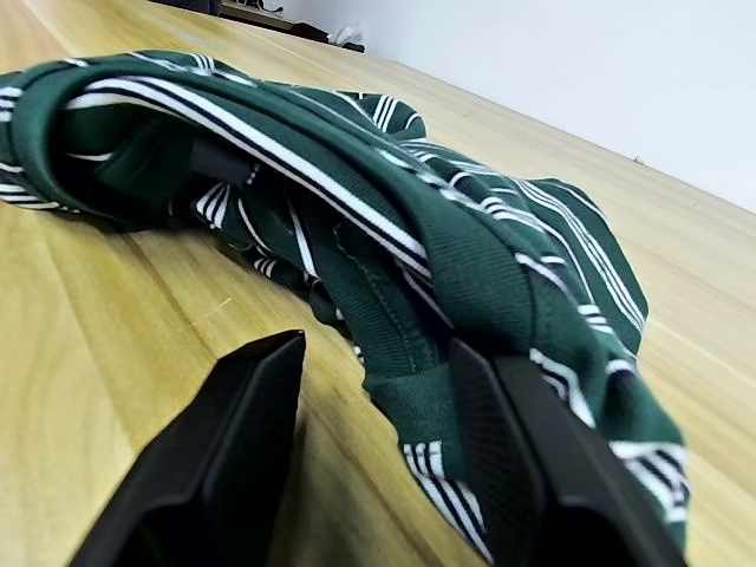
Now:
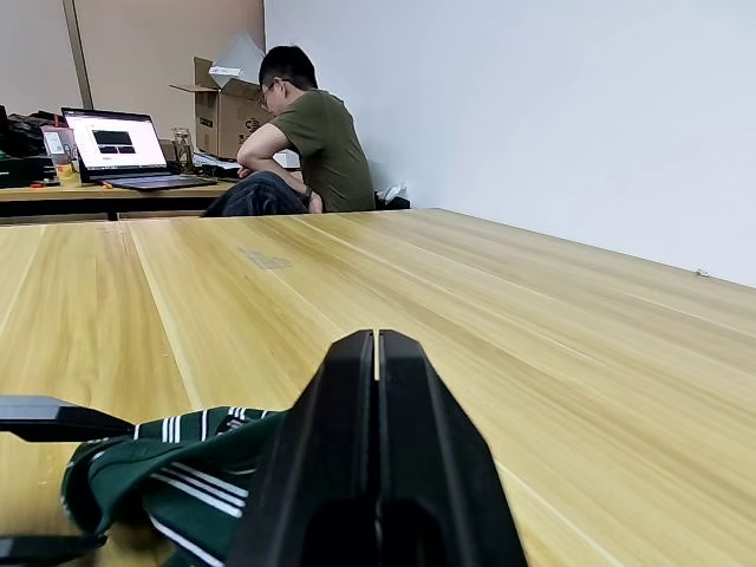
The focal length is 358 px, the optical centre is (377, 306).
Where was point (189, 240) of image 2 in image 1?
[88, 2]
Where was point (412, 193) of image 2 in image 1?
[368, 37]
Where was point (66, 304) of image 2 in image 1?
out of view
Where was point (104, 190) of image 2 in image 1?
out of view
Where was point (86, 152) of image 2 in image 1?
out of view
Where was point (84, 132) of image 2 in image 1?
out of view
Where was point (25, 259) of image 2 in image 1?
out of view
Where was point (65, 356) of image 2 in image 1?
out of view
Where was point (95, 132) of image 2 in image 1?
out of view
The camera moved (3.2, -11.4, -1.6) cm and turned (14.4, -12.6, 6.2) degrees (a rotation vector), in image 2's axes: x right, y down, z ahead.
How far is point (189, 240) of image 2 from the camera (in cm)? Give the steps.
In image 1: (88, 2)
Lens distortion: too large to triangulate
Depth by eye ~ 62.9 cm
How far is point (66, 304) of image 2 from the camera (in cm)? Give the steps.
In image 1: out of view, so can't triangulate
Depth by eye ~ 38.9 cm
